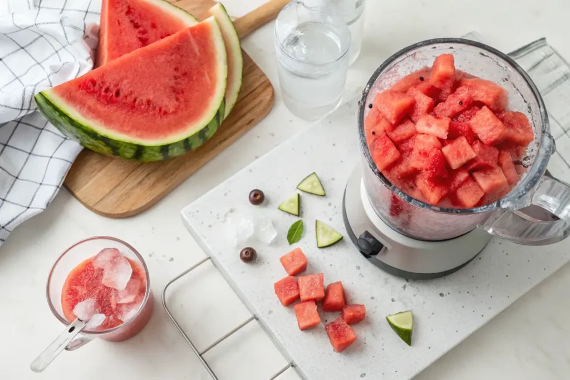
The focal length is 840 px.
the cucumber slice at (402, 325) major axis length: 3.3 cm
the ice cube at (117, 273) grasp width: 2.6 cm
